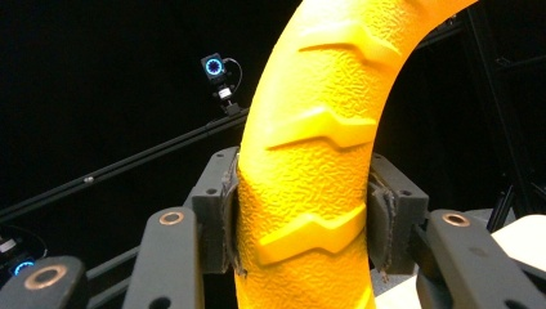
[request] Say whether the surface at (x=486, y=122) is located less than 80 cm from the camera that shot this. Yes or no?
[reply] no
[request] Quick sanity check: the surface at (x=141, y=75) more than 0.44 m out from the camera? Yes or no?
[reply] yes
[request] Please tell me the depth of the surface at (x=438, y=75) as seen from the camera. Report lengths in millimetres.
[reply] 1239
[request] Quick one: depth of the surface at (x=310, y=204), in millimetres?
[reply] 75
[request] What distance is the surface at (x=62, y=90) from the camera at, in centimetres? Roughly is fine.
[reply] 99
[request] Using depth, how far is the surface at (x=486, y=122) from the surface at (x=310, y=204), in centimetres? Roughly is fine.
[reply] 141
